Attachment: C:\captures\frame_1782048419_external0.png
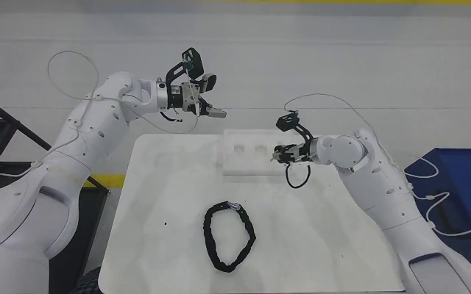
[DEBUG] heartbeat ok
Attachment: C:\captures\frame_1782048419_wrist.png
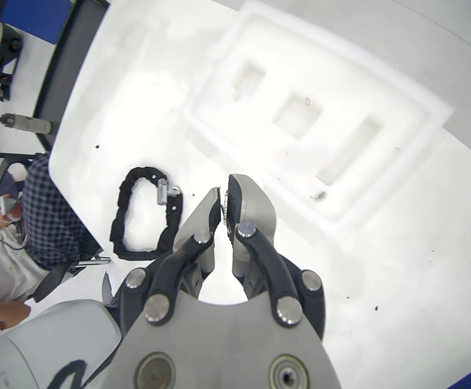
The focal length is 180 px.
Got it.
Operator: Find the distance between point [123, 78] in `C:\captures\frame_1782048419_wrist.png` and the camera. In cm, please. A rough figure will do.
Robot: 39
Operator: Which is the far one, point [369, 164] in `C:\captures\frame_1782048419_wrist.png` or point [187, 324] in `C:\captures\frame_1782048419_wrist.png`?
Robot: point [369, 164] in `C:\captures\frame_1782048419_wrist.png`
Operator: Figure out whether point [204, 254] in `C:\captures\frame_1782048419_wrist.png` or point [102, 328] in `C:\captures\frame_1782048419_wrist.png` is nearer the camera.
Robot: point [204, 254] in `C:\captures\frame_1782048419_wrist.png`
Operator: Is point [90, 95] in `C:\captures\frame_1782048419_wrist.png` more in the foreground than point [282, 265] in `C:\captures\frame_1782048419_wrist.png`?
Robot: No.
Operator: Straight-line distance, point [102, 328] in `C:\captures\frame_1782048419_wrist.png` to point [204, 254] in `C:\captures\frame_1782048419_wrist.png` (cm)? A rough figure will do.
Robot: 54
